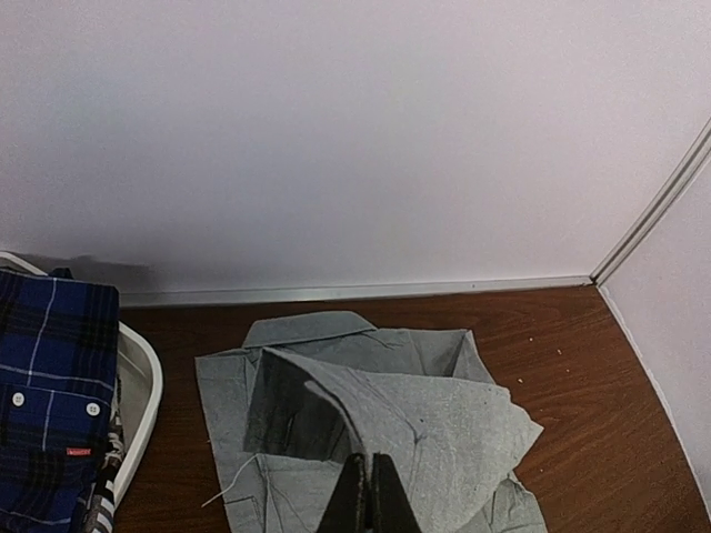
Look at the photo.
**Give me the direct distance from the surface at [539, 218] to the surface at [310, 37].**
~17.1 in

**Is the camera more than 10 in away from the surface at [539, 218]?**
yes

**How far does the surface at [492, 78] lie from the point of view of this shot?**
~13.6 in

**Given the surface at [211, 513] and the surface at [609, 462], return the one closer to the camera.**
the surface at [211, 513]

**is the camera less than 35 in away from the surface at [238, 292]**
yes

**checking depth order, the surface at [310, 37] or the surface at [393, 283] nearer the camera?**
the surface at [310, 37]

